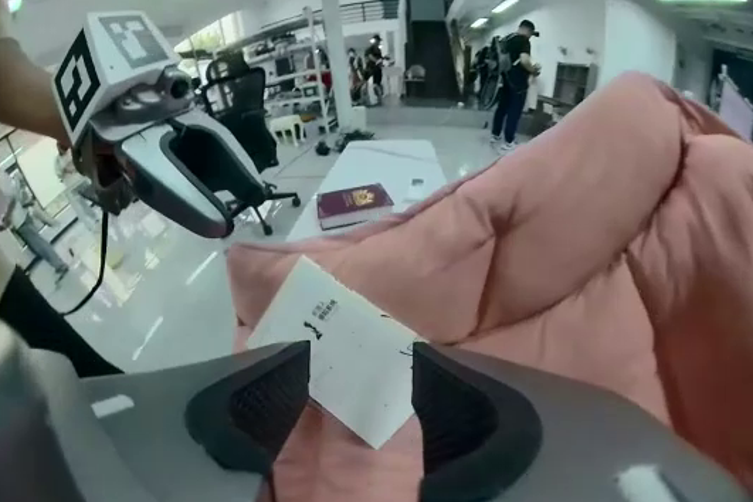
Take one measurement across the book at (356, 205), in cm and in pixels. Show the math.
True size ≈ 21.5 cm
Edges: (318, 212), (391, 199)
Size in pixels = sqrt((391 - 318)^2 + (212 - 199)^2) = 74 px
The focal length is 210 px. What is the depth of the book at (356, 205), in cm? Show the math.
Depth = focal length * true size / size in pixels = 210 * 21.5 / 74 = 61.0 cm
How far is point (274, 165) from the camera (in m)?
1.278
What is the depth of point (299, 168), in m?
2.166
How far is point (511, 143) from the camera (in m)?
2.210
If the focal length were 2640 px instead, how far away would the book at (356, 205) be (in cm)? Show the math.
Depth = focal length * true size / size in pixels = 2640 * 21.5 / 74 = 767.0 cm
